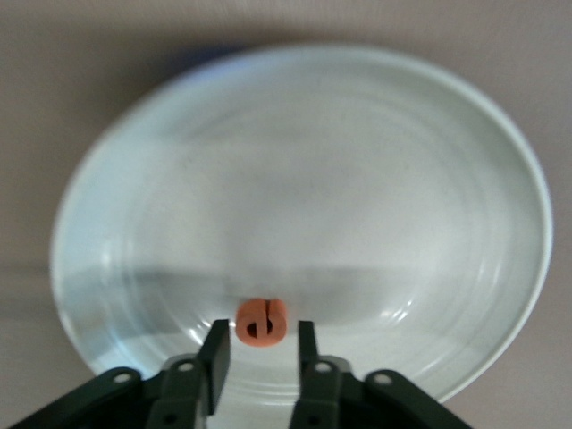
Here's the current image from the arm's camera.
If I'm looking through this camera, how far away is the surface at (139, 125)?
Depth: 4.2 inches.
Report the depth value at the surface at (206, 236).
I'd estimate 5.9 inches.
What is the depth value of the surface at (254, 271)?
The camera is 6.3 inches from the surface at (254, 271).
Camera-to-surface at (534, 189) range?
That's 4.9 inches.
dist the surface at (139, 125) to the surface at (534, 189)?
About 5.5 inches.
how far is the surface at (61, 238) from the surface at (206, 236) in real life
It's about 2.1 inches.
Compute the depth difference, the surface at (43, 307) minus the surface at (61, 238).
The surface at (43, 307) is farther by 1.8 inches.
